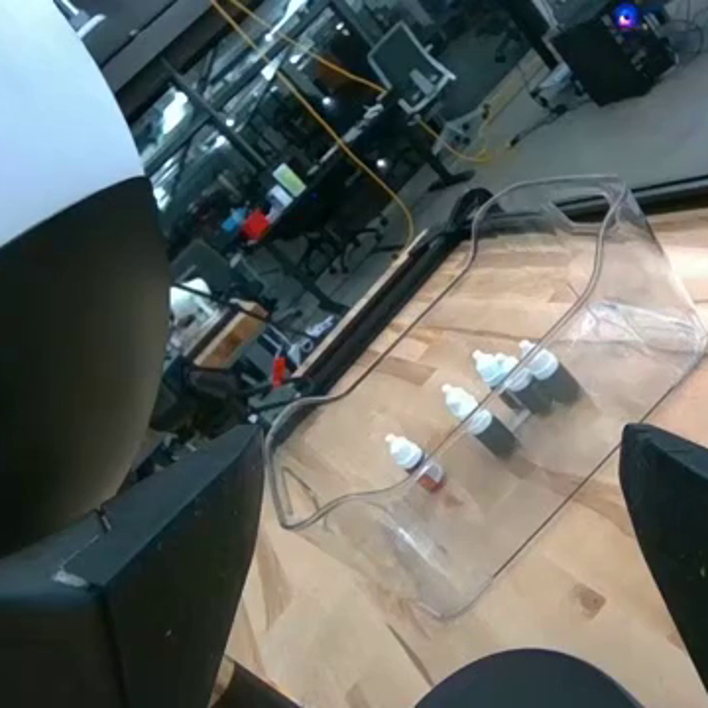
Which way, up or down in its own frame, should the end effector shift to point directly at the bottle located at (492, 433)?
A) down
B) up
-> A) down
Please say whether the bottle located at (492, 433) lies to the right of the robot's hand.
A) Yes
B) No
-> A) Yes
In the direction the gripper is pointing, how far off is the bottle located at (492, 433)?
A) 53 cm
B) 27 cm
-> B) 27 cm
